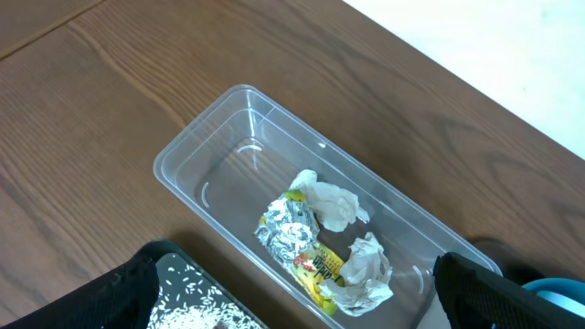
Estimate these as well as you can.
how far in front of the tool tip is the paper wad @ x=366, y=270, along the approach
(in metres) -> 0.165 metres.
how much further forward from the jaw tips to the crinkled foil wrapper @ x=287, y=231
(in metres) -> 0.181 metres.
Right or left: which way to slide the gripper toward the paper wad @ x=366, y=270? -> Right.
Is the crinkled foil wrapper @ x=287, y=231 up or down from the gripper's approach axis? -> Down.
